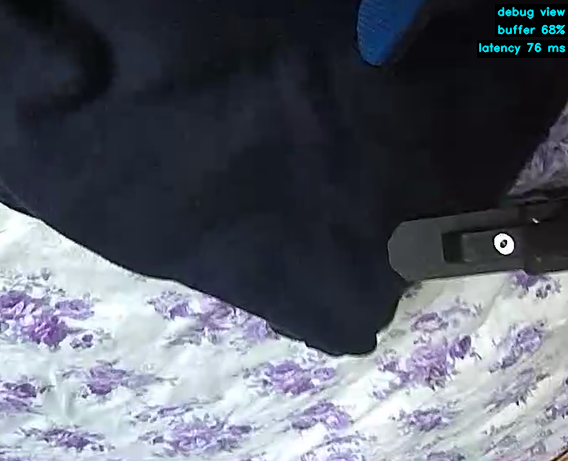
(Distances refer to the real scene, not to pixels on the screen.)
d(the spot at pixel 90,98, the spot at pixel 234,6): 1.6 in
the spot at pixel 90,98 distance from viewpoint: 4.4 in
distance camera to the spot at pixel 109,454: 14.2 in
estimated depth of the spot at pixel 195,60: 4.5 in
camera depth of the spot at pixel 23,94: 4.2 in
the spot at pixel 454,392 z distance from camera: 14.3 in
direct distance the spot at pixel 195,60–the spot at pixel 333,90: 1.4 in
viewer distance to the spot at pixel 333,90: 5.0 in
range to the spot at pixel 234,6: 4.3 in
